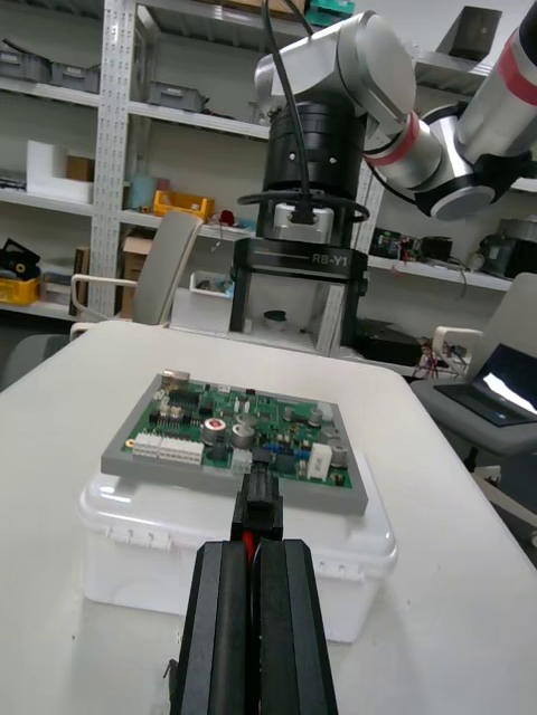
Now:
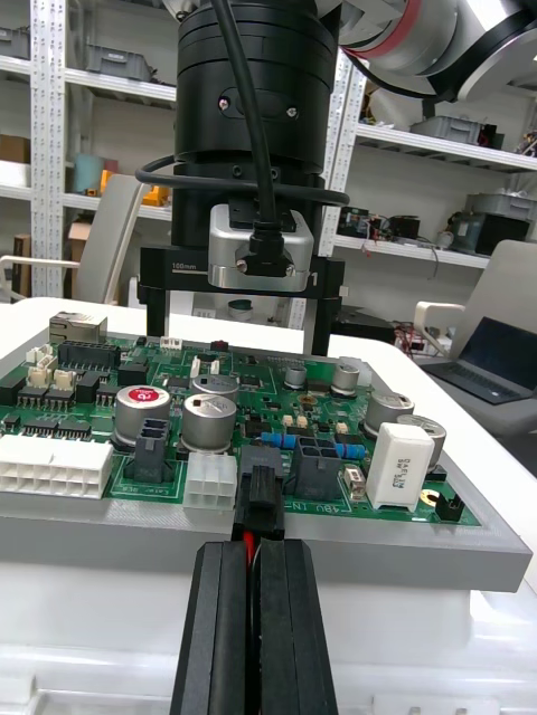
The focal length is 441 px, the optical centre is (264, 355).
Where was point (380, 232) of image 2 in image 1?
[412, 253]
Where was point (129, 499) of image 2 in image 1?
[210, 466]
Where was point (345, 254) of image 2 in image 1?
[375, 273]
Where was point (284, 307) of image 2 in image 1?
[316, 320]
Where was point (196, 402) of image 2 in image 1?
[237, 428]
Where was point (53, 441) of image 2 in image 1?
[180, 442]
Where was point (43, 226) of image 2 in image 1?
[101, 239]
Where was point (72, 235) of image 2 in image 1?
[126, 248]
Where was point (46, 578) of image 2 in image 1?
[177, 496]
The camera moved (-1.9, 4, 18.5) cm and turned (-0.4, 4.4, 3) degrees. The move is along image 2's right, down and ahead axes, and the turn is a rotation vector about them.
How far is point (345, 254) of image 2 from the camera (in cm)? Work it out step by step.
In image 1: (375, 273)
Lens distortion: small
With the camera's turn undone = (375, 273) rotated by (0.4, -4.4, -3) degrees = (335, 266)
Disparity in y = 266 - 254 = 12 px
Pixels from centre = 266 - 355 = -89 px
Depth = (focal length * move down - pixels from centre * move ahead) / disparity = (441 * 4 - (-89) * 18.5) / 12 = (1764 - (-1646.5)) / 12 = 3410.5 / 12 = 284.2 cm
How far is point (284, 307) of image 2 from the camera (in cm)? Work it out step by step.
In image 1: (316, 320)
Lens distortion: small
With the camera's turn undone = (316, 320) rotated by (0.4, -4.4, -3) degrees = (280, 315)
Disparity in y = 315 - 307 = 8 px, too small to triangulate
Depth: about 283.6 cm
